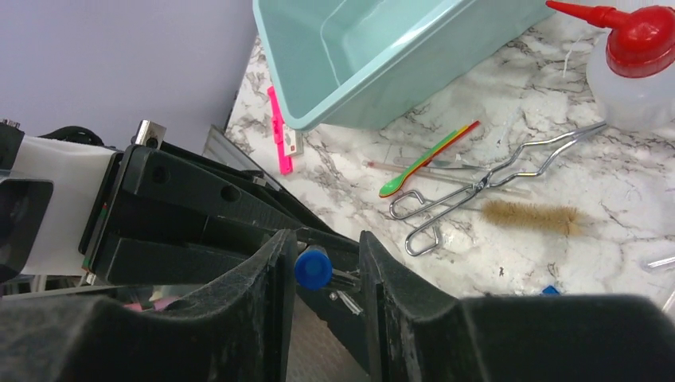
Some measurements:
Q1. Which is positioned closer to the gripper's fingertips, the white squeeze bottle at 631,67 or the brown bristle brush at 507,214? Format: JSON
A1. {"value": "white squeeze bottle"}

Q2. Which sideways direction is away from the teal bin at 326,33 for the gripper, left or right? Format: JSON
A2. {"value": "right"}

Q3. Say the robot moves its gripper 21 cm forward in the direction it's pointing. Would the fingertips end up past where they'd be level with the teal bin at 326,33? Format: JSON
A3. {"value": false}

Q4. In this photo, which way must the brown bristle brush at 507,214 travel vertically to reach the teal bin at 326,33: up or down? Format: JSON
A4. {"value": "up"}

